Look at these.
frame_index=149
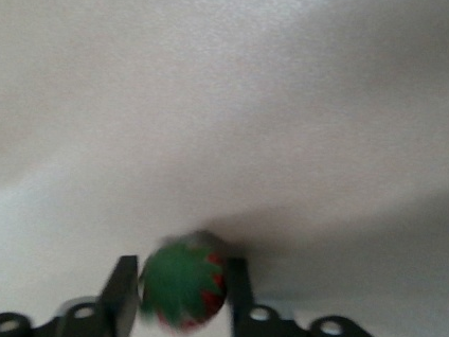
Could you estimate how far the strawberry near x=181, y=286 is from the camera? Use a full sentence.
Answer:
The strawberry near x=181, y=286 appears at a camera distance of 0.132 metres.
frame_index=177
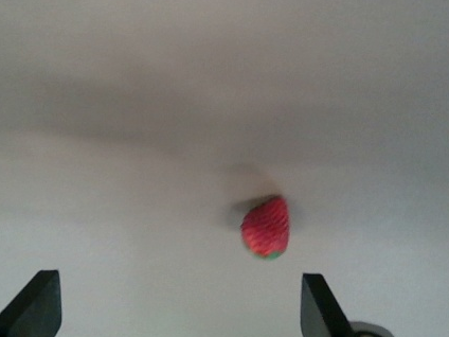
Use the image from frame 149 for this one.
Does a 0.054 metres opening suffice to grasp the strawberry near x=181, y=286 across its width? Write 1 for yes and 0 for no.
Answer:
1
